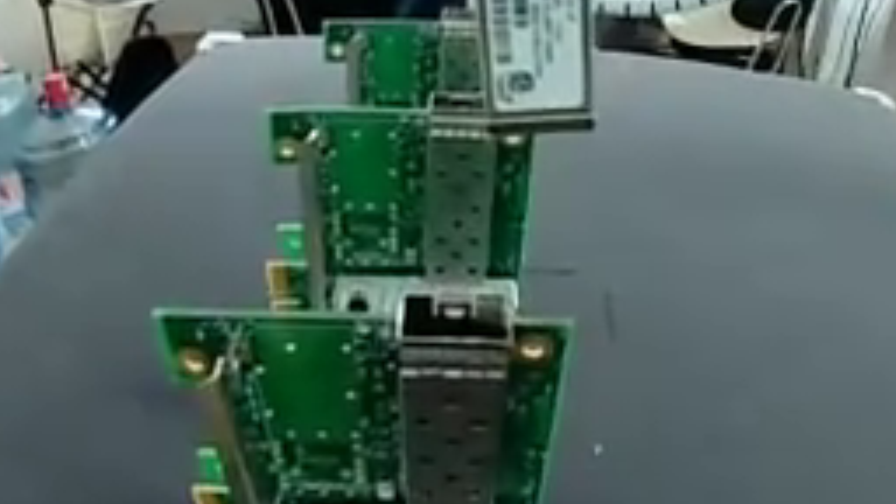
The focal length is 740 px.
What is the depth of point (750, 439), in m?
0.30
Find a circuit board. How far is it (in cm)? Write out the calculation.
Pixel: (372, 162)
Edge pixels: (313, 196), (526, 196)
Size in pixels = 526 - 313 = 213 px
Actual size ≈ 5.3 cm
Distance = focal length × actual size / size in pixels = 740 × 5.3 / 213 = 18.4 cm
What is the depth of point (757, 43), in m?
1.80
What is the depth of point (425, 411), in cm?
10.4
